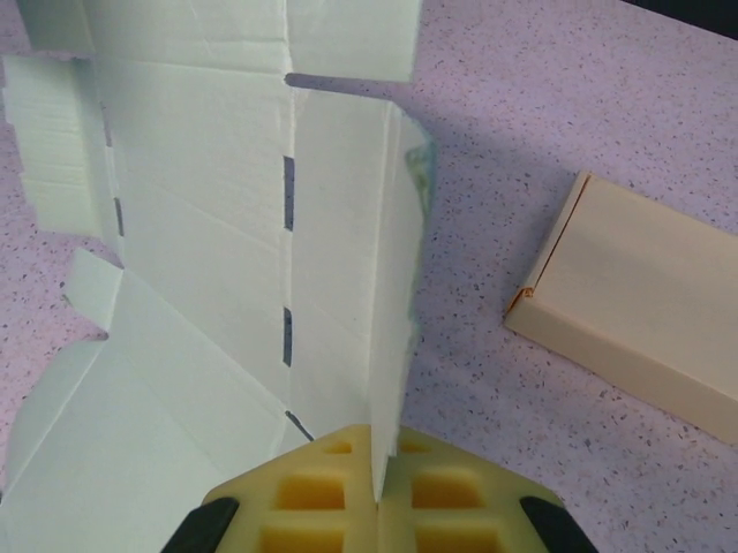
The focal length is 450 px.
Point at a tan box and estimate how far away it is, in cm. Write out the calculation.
Location: (629, 293)
Opposite edges: (617, 385), (700, 222)
Span in the image = √((700 − 617)² + (385 − 222)²) = 183 px
Real span ≈ 11.2 cm
Depth = focal length × real span ÷ span in the image = 450 × 11.2 ÷ 183 = 27.5 cm
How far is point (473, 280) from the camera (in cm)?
30.0
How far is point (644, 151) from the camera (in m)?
0.352
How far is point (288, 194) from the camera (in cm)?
11.9
